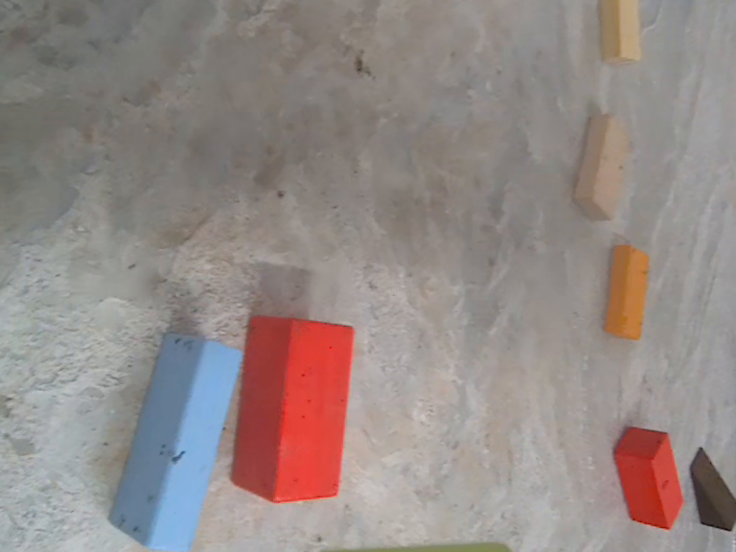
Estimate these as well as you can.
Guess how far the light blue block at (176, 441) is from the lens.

0.200 m.

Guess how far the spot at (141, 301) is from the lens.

0.222 m.

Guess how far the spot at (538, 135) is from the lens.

0.381 m.

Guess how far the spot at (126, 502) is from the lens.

0.208 m.

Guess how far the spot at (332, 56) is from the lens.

0.277 m.

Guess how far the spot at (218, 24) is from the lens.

0.242 m.

